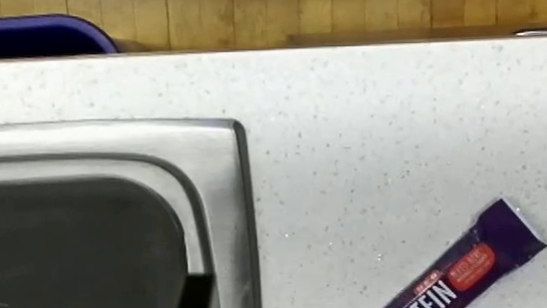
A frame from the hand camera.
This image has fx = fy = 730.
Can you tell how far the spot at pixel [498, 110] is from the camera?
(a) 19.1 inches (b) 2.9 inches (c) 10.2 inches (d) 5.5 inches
(a)
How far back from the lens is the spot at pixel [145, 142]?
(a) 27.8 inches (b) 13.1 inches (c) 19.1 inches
(c)
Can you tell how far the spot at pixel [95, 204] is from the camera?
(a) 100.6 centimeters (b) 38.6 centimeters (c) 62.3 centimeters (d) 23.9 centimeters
(c)
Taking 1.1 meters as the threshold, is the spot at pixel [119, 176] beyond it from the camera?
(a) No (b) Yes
(a)
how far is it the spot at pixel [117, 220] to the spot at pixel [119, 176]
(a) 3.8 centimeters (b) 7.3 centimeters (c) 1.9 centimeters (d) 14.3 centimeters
(d)
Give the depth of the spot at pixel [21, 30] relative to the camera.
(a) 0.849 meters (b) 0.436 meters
(a)
